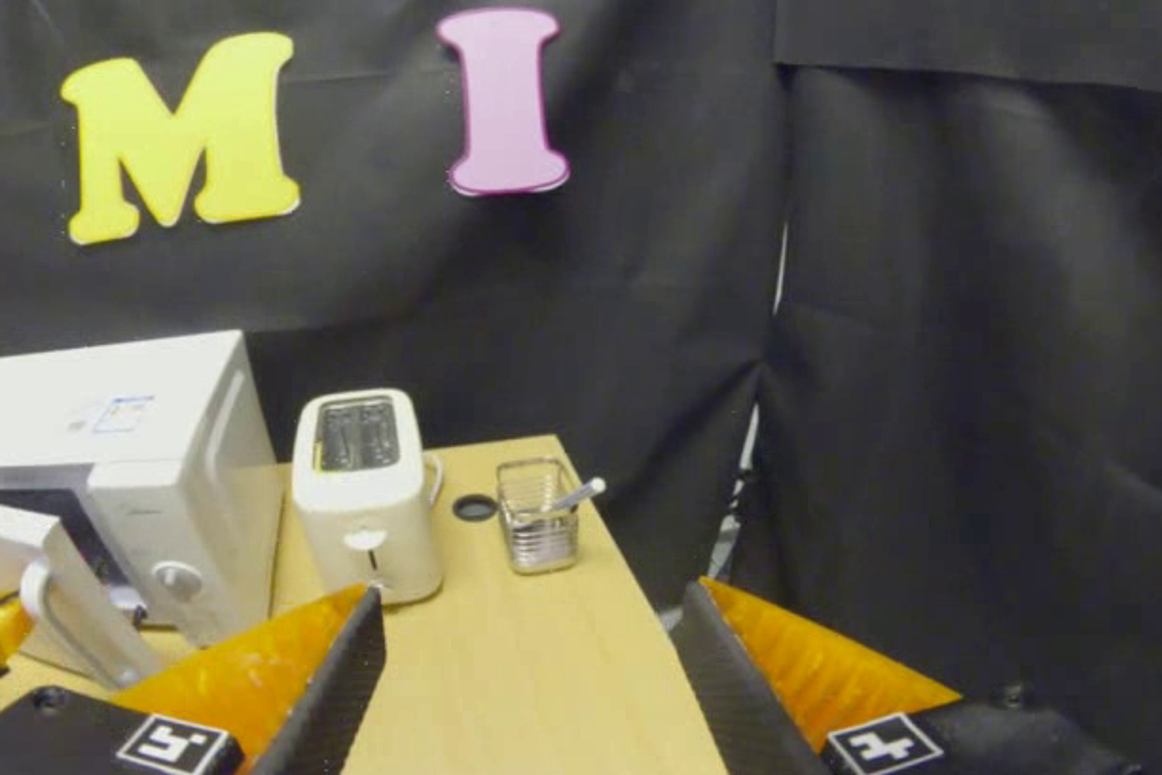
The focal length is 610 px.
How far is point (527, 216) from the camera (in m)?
0.850
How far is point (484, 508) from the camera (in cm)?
70.9
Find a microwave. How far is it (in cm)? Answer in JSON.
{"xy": [88, 453], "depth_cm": 38.8}
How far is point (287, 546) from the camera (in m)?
0.644
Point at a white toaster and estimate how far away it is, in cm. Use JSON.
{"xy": [363, 491], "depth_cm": 50.7}
